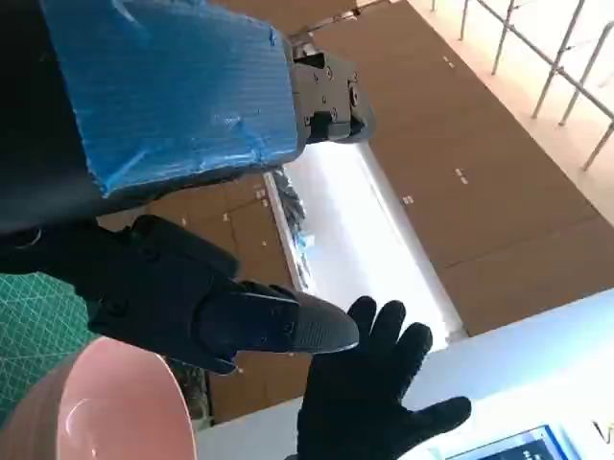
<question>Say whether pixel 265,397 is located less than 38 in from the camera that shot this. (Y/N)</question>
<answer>N</answer>
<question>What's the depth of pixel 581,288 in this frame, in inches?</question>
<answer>70 in</answer>
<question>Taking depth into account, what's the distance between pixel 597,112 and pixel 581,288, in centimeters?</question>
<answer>143 cm</answer>
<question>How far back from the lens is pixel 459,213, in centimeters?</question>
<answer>210 cm</answer>
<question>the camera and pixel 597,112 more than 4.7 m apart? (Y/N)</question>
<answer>N</answer>
